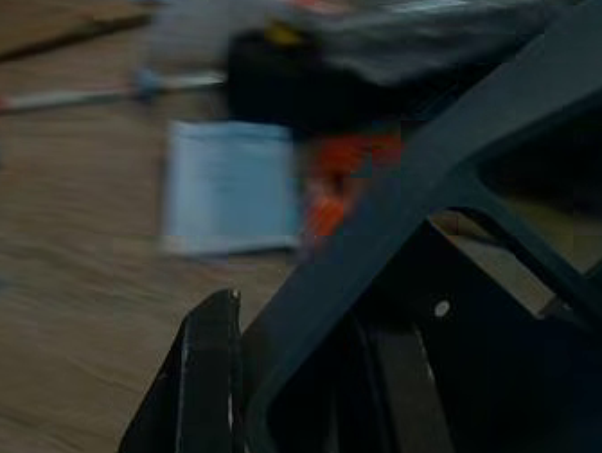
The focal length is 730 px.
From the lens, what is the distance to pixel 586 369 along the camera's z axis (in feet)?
0.342

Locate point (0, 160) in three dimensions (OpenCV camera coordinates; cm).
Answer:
(-13.5, -3.0, 31.8)

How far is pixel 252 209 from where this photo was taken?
299 millimetres

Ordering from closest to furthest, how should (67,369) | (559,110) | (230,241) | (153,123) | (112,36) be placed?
(559,110) < (67,369) < (230,241) < (153,123) < (112,36)

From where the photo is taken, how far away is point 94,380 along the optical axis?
0.731 feet

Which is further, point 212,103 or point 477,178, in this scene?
point 212,103

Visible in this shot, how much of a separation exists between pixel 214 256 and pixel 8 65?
213 millimetres

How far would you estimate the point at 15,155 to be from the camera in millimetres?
324

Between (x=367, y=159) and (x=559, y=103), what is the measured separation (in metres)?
0.239

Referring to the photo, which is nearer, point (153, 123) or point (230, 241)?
point (230, 241)

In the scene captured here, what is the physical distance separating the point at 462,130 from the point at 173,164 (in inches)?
9.64

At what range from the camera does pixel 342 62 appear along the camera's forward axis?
0.342 metres

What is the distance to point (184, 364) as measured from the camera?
85mm

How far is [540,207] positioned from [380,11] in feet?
0.352

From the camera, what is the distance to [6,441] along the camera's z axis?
0.663 ft

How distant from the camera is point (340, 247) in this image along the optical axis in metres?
0.092

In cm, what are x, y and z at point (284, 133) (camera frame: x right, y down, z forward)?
(-0.8, -4.4, 34.3)

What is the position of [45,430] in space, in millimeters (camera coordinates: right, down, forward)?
(-73, 58, 207)

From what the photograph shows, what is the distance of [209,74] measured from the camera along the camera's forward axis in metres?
0.400

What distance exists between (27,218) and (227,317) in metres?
0.217

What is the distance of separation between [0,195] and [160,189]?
6.7 centimetres

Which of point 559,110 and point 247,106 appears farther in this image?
point 247,106

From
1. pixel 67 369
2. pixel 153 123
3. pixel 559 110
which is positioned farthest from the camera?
pixel 153 123
